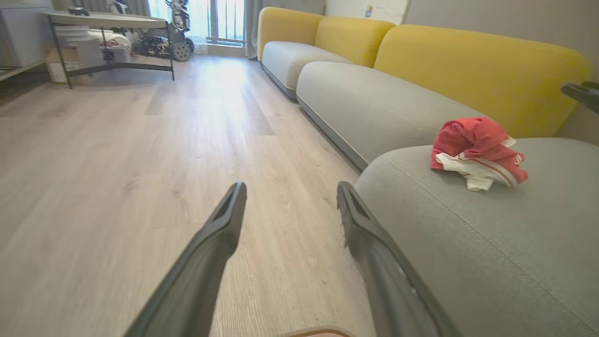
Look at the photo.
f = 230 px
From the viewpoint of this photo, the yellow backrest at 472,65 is 1.09 meters away.
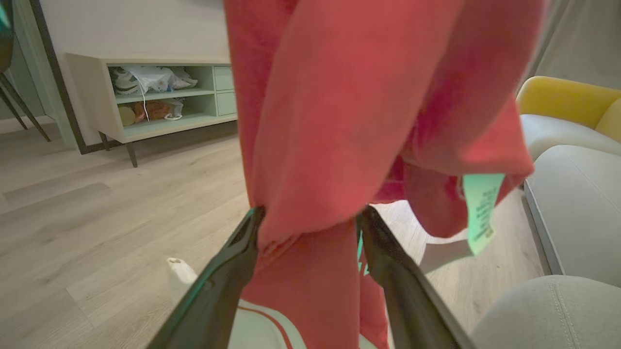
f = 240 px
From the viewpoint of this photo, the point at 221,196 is 1.10 meters away.
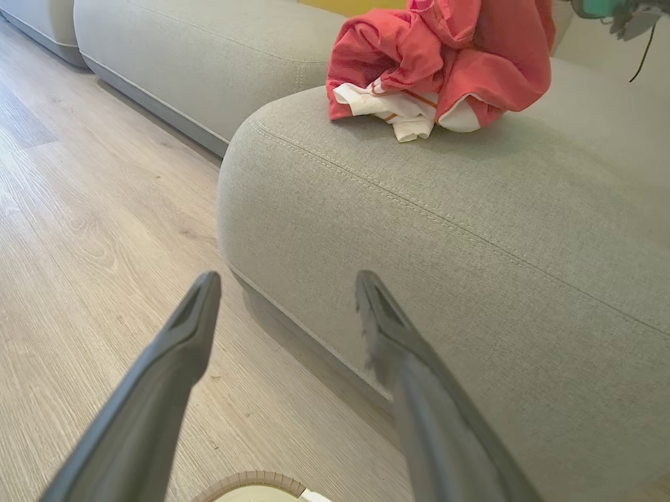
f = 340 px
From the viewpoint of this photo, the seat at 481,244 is 0.30 meters away.
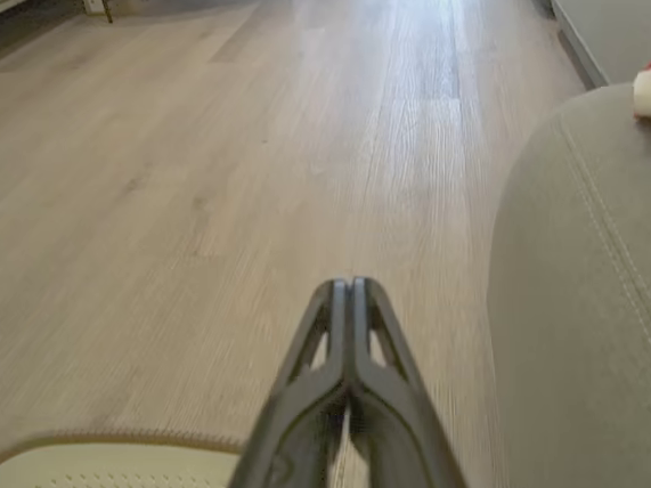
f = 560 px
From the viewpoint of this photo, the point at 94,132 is 1.37 meters away.
